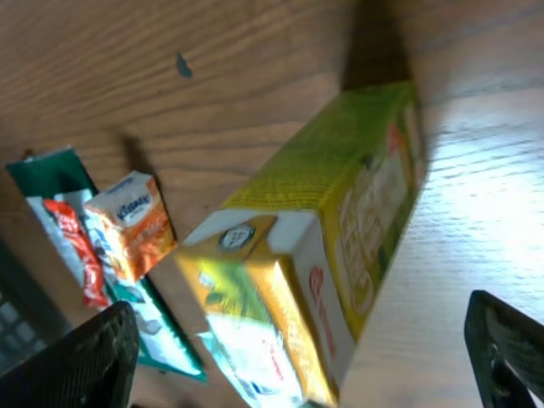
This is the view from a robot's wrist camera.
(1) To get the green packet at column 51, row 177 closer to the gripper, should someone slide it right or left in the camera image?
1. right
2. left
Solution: 1
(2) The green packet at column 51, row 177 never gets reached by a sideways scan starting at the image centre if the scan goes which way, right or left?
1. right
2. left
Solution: 1
